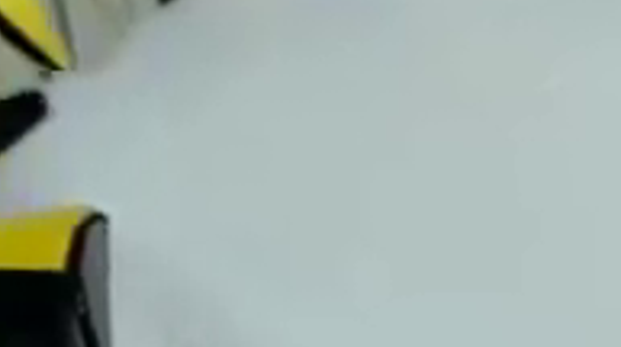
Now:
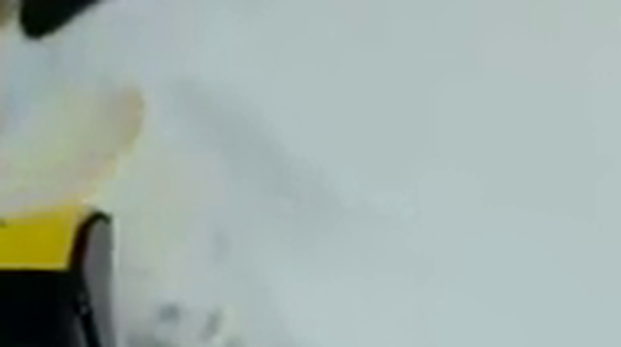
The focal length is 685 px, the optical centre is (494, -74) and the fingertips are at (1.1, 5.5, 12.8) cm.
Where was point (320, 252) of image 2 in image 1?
[273, 346]
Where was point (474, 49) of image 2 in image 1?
[407, 131]
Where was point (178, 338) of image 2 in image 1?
out of view
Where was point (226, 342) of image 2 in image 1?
out of view
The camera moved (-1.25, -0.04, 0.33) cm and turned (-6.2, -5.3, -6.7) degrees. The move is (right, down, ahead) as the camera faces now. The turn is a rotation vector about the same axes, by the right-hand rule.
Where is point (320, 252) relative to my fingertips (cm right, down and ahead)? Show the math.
In image 1: (273, 346)
Lens distortion: too large to triangulate
Depth ≈ 27.0 cm
Right of the camera ≈ -7.7 cm
Down from the camera ≈ 14.4 cm
Offset = (right, down, depth) - fingertips = (-7.7, 14.4, 27.0) - (1.1, 5.5, 12.8) = (-8.8, 8.9, 14.2) cm
Between the fingers? no
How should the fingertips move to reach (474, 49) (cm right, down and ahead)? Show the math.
In image 1: (407, 131)
Lens distortion: too large to triangulate
Depth ≈ 38.9 cm
Right of the camera = (x - centre x) * depth / focal length = (474 - 494) * 38.9 / 685 = -1.1 cm
Down from the camera = (y - centre y) * depth / focal length = (49 - (-74)) * 38.9 / 685 = 7.0 cm
Offset = (right, down, depth) - fingertips = (-1.1, 7.0, 38.9) - (1.1, 5.5, 12.8) = (-2.2, 1.5, 26.1) cm
Between the fingers? no
